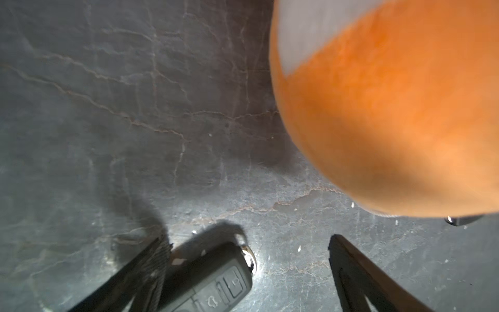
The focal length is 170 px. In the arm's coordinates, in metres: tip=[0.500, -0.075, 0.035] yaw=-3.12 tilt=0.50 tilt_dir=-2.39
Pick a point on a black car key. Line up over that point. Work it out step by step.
Black car key: at (212, 284)
Where the gripper would land: (240, 232)
Error right in the picture ~ -0.020 m
Error up in the picture ~ -0.014 m
Picture right, in the arm's axes = (cos(yaw), sin(yaw)) = (cos(-3.12), sin(-3.12)) = (-1.000, -0.022)
Picture up, in the arm's axes = (-sin(yaw), cos(yaw)) = (0.022, -1.000)
Move = error right * picture right + error up * picture up = -0.020 * (-1.000, -0.022) + (-0.014) * (0.022, -1.000) = (0.020, 0.014) m
New position = tip + move = (0.500, -0.075) + (0.020, 0.014) = (0.520, -0.061) m
Length of the move = sqrt(0.020**2 + 0.014**2) = 0.024 m
Already lined up (within 0.02 m)? 0.024 >= 0.02, so no
